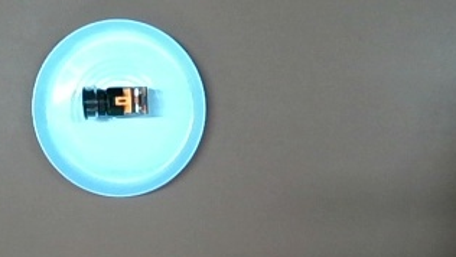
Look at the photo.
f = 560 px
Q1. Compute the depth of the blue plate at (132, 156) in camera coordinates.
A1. The depth is 60.8 cm.

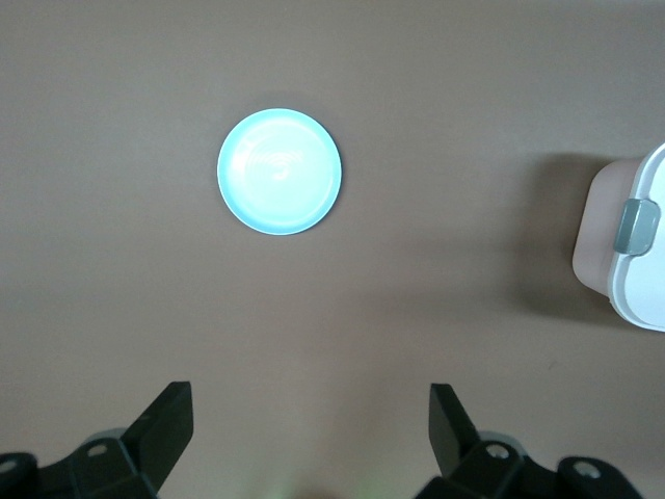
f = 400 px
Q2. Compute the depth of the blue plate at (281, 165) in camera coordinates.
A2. The depth is 60.6 cm.

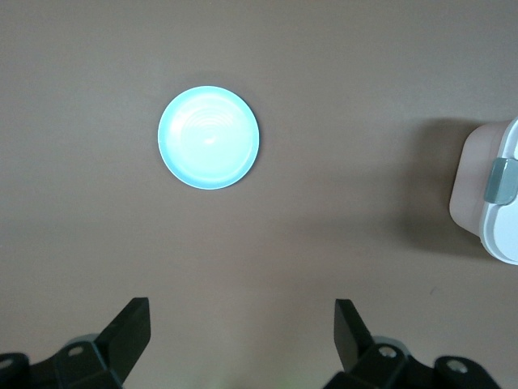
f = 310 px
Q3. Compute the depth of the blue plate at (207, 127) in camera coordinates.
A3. The depth is 57.4 cm.

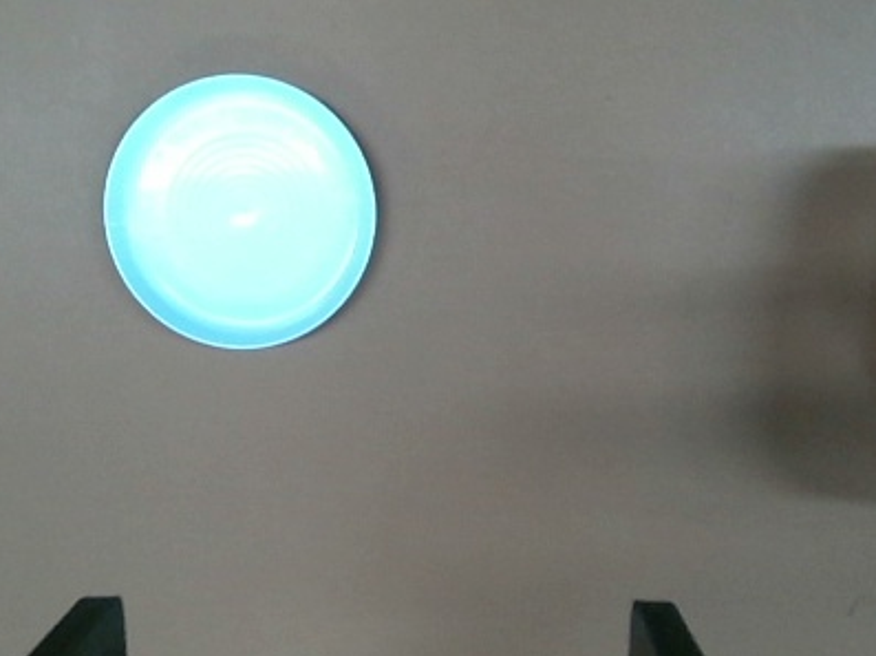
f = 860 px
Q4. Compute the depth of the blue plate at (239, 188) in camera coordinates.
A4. The depth is 58.6 cm.

